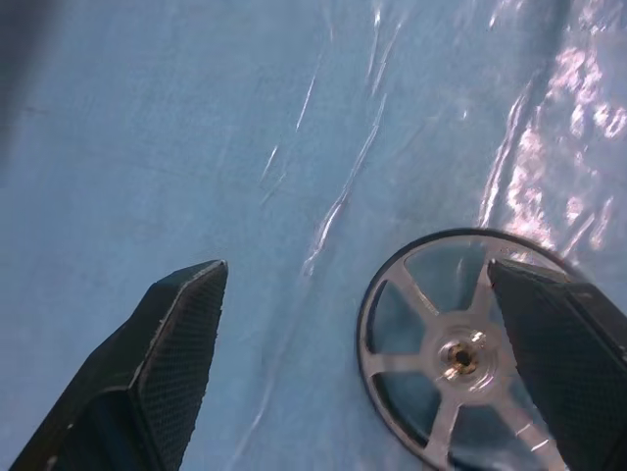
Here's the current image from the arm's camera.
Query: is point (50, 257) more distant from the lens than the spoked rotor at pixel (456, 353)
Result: yes
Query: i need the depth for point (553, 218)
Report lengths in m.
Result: 0.146 metres
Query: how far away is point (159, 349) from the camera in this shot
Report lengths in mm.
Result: 65 millimetres
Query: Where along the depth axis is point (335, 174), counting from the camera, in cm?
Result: 18.3 centimetres
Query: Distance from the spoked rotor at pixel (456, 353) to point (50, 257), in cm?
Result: 24.7 centimetres
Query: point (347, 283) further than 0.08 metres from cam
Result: yes
